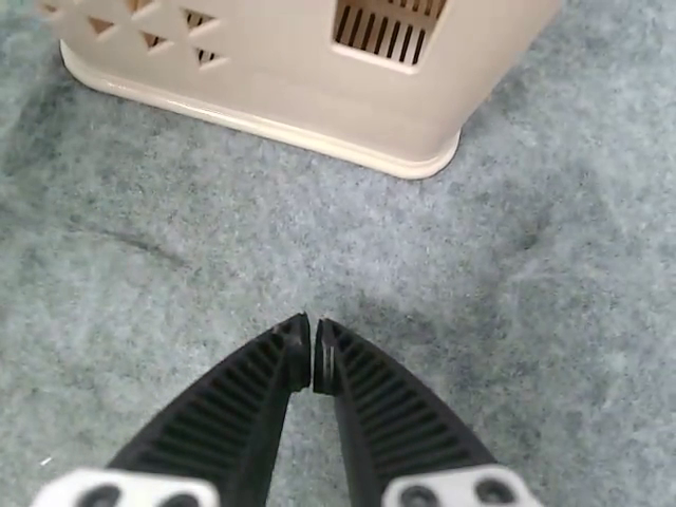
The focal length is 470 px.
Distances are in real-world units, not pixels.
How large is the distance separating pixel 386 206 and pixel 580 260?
7.2 centimetres

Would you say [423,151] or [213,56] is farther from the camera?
[423,151]

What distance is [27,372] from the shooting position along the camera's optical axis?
142 mm

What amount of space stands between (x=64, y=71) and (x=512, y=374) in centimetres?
18.4

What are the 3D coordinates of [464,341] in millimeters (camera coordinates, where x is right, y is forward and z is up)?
(39, 159, -29)

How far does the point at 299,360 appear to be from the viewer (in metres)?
0.11

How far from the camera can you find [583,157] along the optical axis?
7.16 inches

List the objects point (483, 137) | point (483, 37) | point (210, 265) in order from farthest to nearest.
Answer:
point (483, 137), point (210, 265), point (483, 37)

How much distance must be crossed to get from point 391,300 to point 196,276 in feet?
0.21

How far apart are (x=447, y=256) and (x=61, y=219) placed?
128 mm

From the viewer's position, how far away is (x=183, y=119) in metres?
0.17

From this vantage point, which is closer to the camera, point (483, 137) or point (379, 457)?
point (379, 457)

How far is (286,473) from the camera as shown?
0.469 feet

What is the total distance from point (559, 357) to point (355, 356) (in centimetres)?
8.4

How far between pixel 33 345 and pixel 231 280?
61 millimetres

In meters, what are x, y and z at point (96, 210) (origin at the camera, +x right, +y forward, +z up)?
(-0.082, 0.156, 0.014)

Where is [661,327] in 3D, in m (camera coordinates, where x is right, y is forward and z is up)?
(0.111, 0.169, -0.026)

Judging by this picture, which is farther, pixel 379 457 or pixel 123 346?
pixel 123 346

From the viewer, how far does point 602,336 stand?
0.17 metres

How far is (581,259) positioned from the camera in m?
0.17

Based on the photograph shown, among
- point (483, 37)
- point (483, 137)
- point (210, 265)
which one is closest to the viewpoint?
point (483, 37)

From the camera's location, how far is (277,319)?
154 mm

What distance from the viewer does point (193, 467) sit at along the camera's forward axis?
0.251 feet
